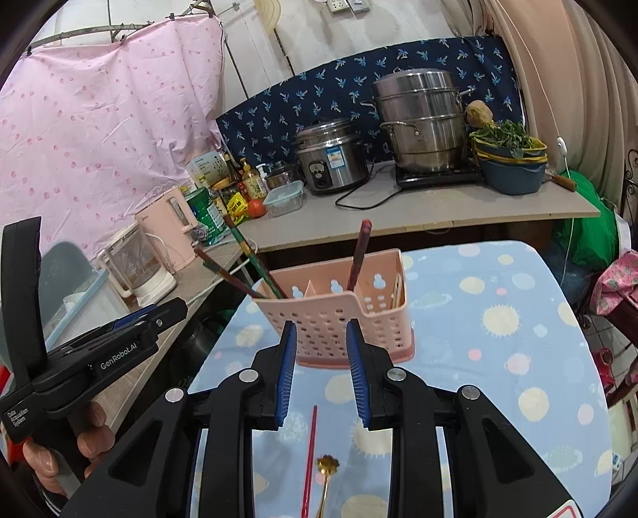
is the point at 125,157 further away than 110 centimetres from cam Nope.
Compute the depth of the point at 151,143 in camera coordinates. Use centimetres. Estimated at 74.4 centimetres.
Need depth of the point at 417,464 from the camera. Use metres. Roughly 0.042 metres.
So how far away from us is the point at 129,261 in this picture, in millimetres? Close to 609 millimetres.
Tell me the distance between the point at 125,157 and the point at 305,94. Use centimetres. Around 78.9 centimetres, point to point.
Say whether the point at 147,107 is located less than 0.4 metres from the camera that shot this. Nope.
